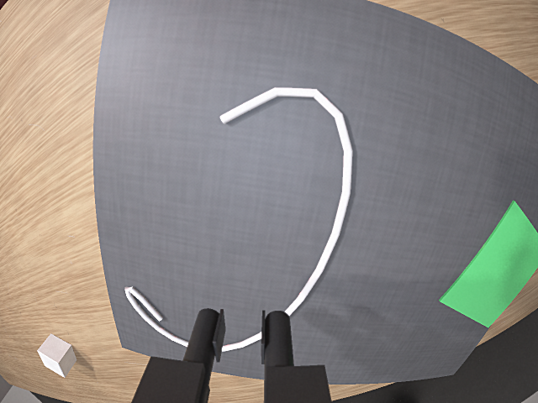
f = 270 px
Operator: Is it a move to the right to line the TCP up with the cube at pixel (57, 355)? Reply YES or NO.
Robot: NO
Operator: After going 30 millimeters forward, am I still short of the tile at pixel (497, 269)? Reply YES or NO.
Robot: YES
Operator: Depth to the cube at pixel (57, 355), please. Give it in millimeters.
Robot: About 224 millimeters
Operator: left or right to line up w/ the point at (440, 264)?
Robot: Right
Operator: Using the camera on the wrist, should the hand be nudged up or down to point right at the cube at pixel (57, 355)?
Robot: Down
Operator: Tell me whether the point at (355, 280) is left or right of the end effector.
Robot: Right
